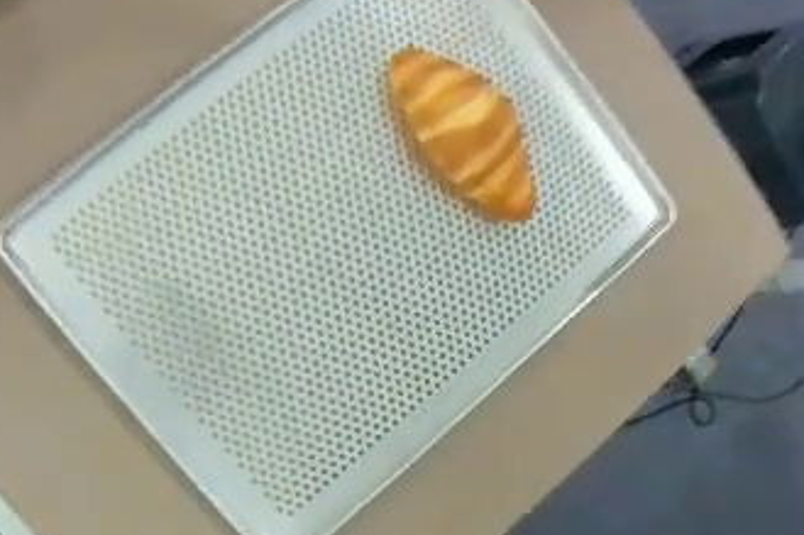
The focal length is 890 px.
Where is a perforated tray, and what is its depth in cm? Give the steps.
Pixel: (257, 267)
Endpoints: (129, 409), (559, 47)
Size in the image = √((559 − 129)² + (409 − 47)²) = 562 px
True size ≈ 40.8 cm
Depth = focal length × true size ÷ size in the image = 890 × 40.8 ÷ 562 = 64.6 cm
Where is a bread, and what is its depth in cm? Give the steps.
Pixel: (458, 120)
Endpoints: (392, 59), (534, 200)
Size in the image = √((534 − 392)² + (200 − 59)²) = 200 px
True size ≈ 13.8 cm
Depth = focal length × true size ÷ size in the image = 890 × 13.8 ÷ 200 = 61.4 cm
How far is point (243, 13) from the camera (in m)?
0.59
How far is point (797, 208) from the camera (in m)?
1.29
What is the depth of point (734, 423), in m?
1.73
